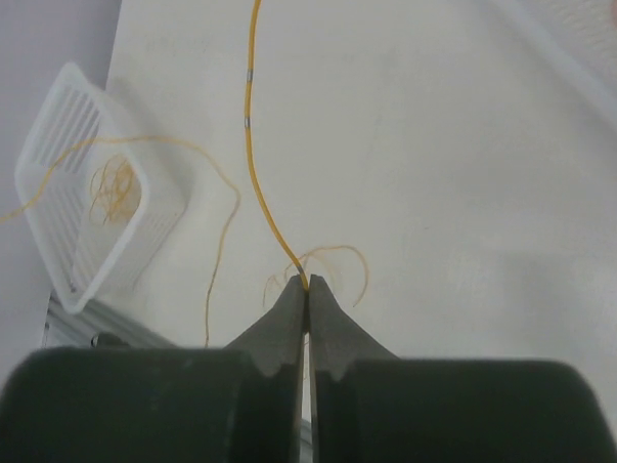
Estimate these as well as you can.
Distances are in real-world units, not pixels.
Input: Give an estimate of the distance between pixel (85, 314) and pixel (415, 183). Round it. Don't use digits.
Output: sixty-five centimetres
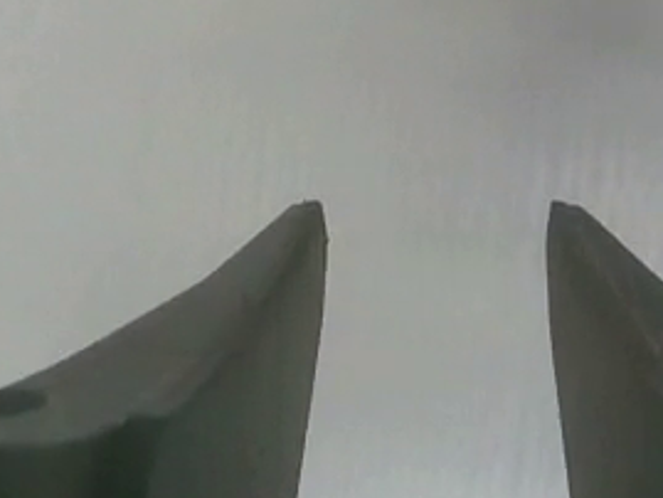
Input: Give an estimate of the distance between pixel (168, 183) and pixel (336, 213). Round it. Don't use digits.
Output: five centimetres
